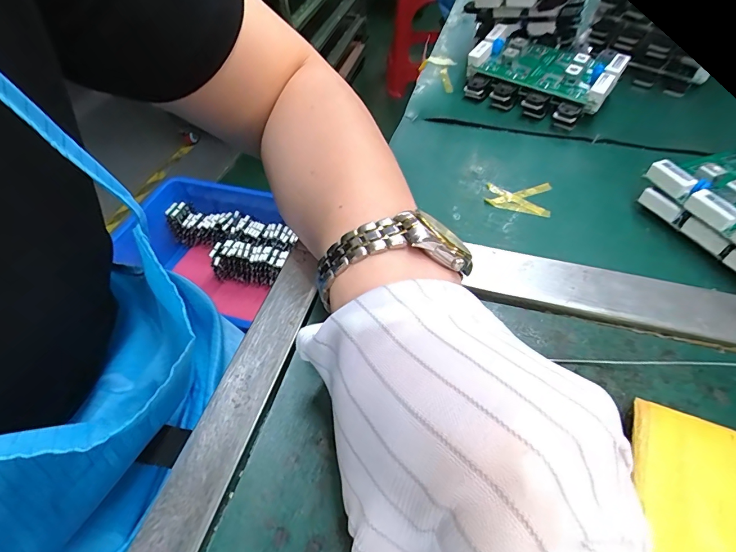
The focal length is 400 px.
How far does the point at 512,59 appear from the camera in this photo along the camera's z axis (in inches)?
12.55

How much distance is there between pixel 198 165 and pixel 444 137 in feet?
5.149

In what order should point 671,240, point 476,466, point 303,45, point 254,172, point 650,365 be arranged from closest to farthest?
point 476,466, point 650,365, point 671,240, point 303,45, point 254,172

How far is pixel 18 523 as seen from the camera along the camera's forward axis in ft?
0.535

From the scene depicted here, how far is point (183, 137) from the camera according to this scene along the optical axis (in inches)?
64.65

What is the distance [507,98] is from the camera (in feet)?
1.016

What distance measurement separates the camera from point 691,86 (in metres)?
0.338

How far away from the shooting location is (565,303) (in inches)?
7.97

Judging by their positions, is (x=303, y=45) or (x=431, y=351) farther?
(x=303, y=45)

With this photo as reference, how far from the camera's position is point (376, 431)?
103 millimetres

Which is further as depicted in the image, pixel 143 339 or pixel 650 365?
pixel 143 339

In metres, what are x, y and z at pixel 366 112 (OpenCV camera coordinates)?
(-0.001, -0.100, 0.245)

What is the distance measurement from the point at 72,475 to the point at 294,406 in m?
0.110

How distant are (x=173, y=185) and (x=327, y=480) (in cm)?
125.8

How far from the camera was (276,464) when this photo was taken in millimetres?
166

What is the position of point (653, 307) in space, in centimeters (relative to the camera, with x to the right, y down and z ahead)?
(14.1, 1.5, 19.7)

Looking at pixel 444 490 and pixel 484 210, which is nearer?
pixel 444 490

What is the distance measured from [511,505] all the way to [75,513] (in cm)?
21.4

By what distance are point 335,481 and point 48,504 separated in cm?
13.0

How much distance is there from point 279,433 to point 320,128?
0.172 metres

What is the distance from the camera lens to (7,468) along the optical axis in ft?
0.513

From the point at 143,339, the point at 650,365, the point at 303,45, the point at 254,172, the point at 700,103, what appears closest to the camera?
the point at 650,365

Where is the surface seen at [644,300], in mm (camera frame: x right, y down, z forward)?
(138, 12, 199)
